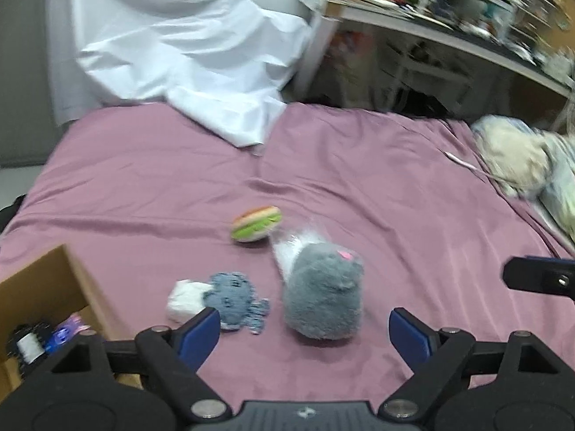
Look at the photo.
Question: Looking at the picture, what's the actual width of the grey furry plush seen at 322,301? [millimeters]
Answer: 65

Question: How do the white sheet seen at 136,34 and the grey furry plush seen at 322,301 compare, which is closer to the camera?
Answer: grey furry plush

Question: Estimate the distance between the camera and the cardboard box seen at 52,289. [millimeters]
Answer: 239

